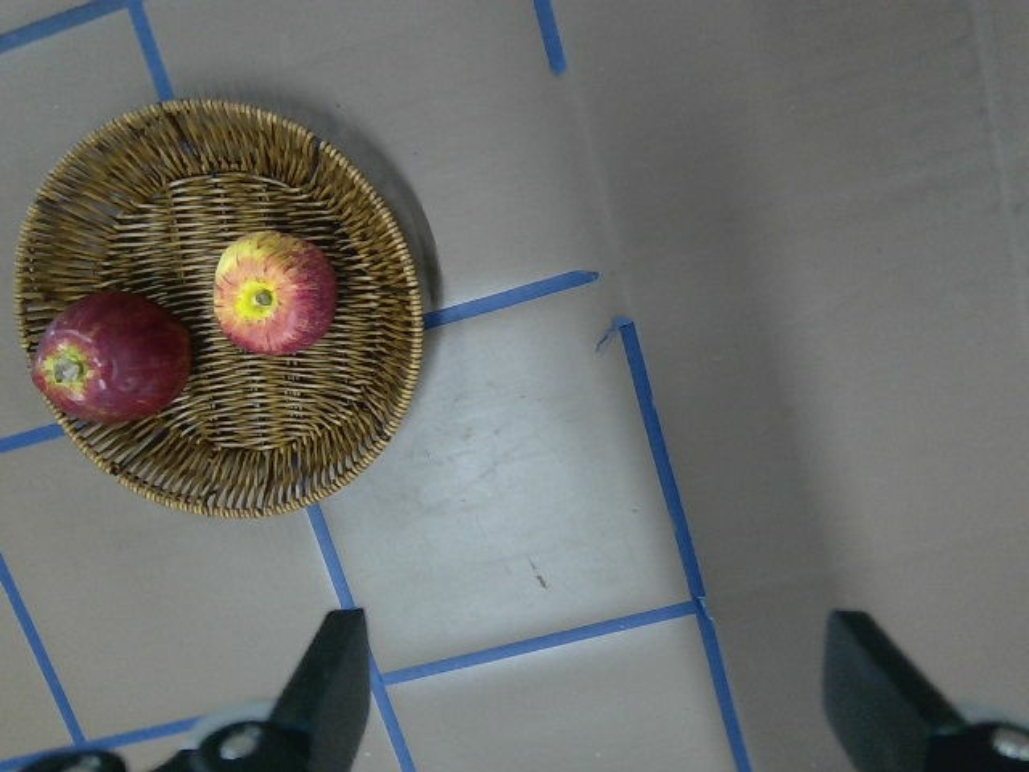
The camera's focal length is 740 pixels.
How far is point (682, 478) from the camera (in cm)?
48.8
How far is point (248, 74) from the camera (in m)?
0.450
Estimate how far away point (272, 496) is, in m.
0.473
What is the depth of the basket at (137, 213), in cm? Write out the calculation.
Real size ≈ 24.8 cm
Edge pixels: (125, 117), (316, 499)
Apparent size = √((316 − 125)² + (499 − 117)²) = 427 px
Depth = focal length × real size ÷ apparent size = 740 × 24.8 ÷ 427 = 43.0 cm
